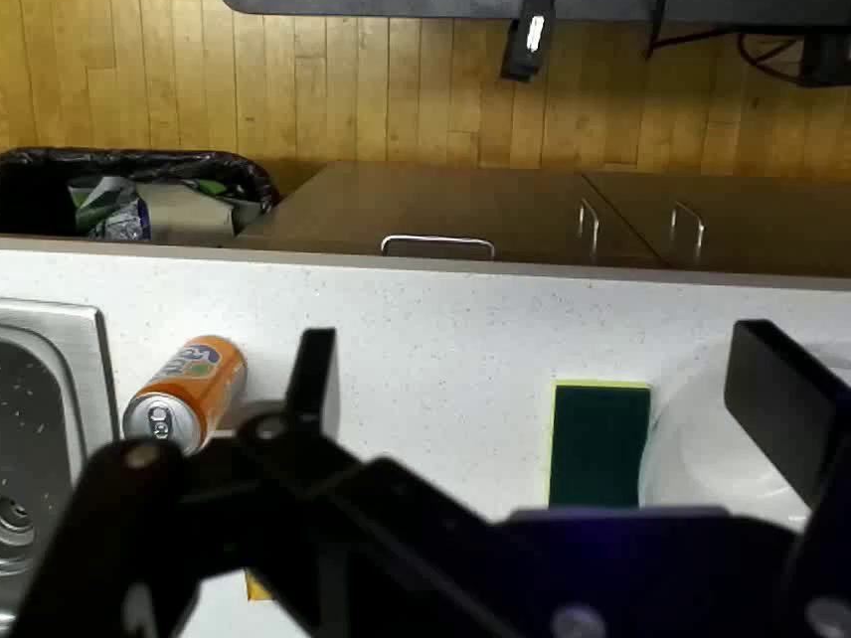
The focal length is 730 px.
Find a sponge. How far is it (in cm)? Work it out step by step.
Pixel: (600, 407)
Opposite edges: (552, 441), (643, 447)
Apparent span = √((643 - 552)² + (447 - 441)²) = 91 px
True span ≈ 6.9 cm
Distance from the camera = focal length × true span / apparent span = 730 × 6.9 / 91 = 55.4 cm
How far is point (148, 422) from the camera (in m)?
0.487
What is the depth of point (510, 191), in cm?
110.0
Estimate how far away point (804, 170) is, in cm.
134.9
